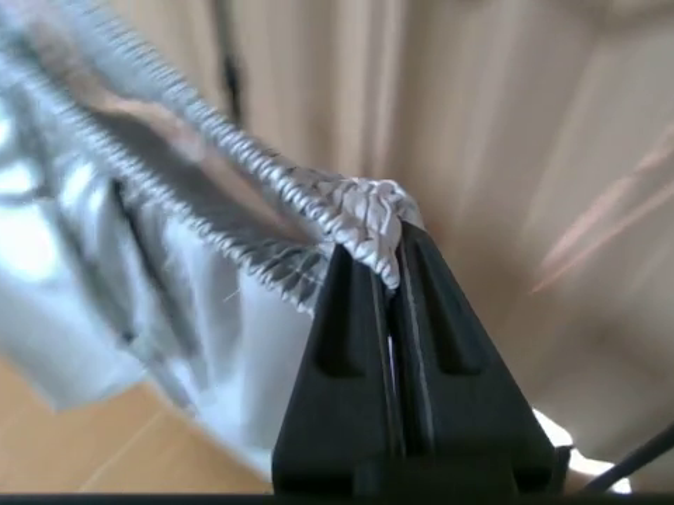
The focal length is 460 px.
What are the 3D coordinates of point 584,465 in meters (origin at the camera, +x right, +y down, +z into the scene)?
(0.570, 0.490, 1.034)

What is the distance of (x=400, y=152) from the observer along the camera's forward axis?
68.5 cm

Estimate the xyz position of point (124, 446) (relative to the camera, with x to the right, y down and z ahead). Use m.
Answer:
(-0.501, 0.458, 1.087)

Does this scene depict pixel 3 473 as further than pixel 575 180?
Yes

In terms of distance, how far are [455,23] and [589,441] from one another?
36.10 inches

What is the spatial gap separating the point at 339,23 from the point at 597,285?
54.7cm

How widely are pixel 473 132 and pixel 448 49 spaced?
4.46 inches

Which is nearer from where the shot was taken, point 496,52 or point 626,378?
point 496,52

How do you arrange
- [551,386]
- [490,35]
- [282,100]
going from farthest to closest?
[551,386] → [282,100] → [490,35]

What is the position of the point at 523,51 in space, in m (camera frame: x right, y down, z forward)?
(0.208, -0.225, 0.505)

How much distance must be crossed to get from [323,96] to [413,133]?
152 millimetres

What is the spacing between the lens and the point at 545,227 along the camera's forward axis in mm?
673

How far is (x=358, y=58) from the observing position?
64.3 centimetres

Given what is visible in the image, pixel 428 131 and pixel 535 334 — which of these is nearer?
pixel 428 131

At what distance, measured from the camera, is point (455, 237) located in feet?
2.525

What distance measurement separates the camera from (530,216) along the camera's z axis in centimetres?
66.3

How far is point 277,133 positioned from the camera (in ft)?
2.534

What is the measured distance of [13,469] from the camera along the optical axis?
1.057 metres

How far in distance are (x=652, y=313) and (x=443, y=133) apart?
42.1 cm

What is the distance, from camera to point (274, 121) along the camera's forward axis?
0.757 metres

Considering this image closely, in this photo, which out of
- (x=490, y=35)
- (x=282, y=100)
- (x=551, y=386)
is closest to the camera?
(x=490, y=35)

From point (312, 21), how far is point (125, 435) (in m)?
1.009

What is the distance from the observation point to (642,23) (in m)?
0.447
